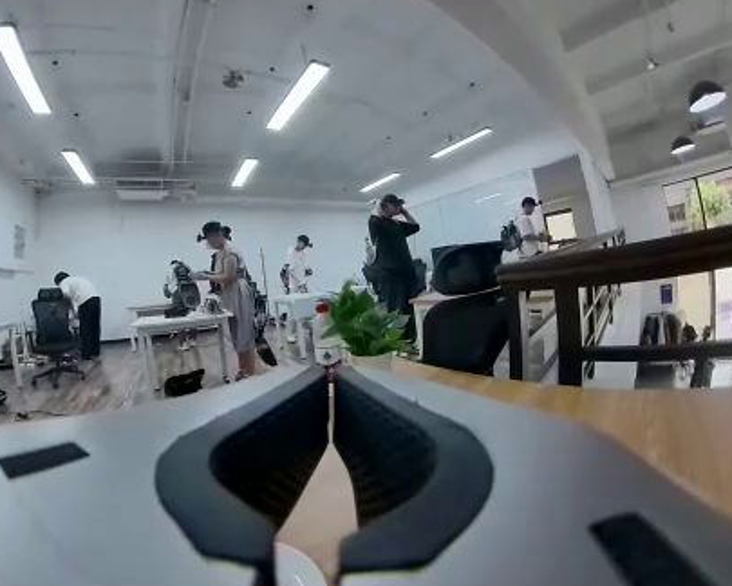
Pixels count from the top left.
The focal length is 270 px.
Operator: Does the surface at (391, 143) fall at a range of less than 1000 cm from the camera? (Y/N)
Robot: Y.
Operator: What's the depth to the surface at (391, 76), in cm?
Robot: 319.5 cm.
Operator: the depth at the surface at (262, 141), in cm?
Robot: 445.8 cm.
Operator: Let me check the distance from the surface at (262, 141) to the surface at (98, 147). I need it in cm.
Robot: 304.9 cm.
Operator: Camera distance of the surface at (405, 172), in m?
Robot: 6.727 m.
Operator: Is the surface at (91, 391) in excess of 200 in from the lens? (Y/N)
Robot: N.
